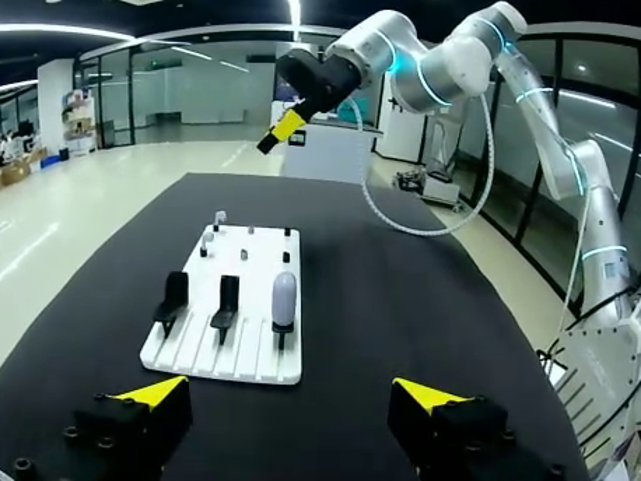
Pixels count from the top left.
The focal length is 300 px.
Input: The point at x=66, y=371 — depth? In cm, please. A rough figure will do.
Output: 19cm.
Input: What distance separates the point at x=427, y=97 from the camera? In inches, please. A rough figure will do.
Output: 16in.
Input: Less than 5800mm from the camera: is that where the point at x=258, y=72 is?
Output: Yes.
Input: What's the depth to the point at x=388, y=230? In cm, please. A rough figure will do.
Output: 57cm.
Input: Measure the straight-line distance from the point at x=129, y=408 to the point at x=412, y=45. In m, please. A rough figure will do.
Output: 0.57m.
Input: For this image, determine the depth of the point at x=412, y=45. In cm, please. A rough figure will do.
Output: 41cm.
